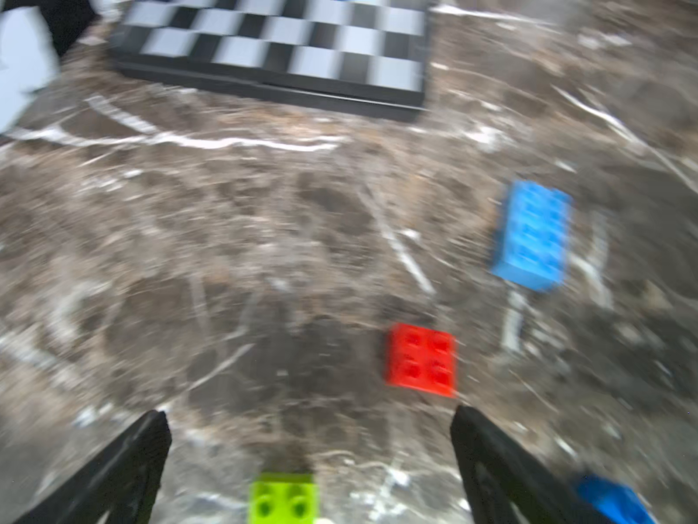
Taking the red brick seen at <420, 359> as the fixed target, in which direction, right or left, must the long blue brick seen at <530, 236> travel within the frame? left
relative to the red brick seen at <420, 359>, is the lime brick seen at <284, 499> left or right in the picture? left
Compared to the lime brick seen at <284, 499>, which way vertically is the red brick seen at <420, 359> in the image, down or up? up
